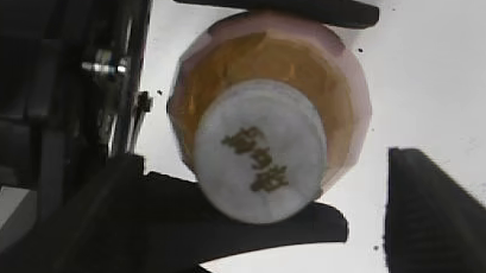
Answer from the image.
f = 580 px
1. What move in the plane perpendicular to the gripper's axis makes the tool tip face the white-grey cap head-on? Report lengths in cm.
left 0.1 centimetres; up 0.8 centimetres
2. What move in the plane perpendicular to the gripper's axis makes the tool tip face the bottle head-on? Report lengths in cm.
right 0.0 centimetres; up 1.6 centimetres
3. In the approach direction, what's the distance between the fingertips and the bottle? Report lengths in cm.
0.9 centimetres
